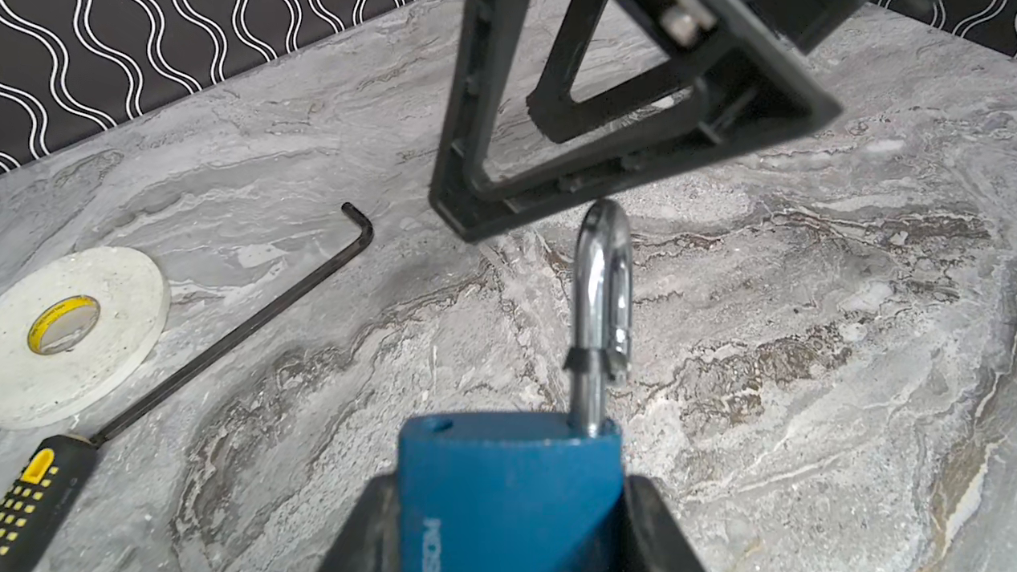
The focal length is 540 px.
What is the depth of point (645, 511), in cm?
8.6
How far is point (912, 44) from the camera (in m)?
0.529
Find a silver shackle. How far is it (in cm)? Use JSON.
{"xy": [602, 264], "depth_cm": 9.6}
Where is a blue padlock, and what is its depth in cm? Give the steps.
Location: (506, 481)
Endpoints: (400, 433), (620, 440)
Size in pixels = √((620 − 400)² + (440 − 433)²) = 220 px
Real size ≈ 3.6 cm
Distance from the camera = focal length × real size ÷ size in pixels = 540 × 3.6 ÷ 220 = 8.8 cm
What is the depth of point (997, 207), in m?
0.393
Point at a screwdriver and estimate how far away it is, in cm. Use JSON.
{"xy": [29, 514], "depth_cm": 26.1}
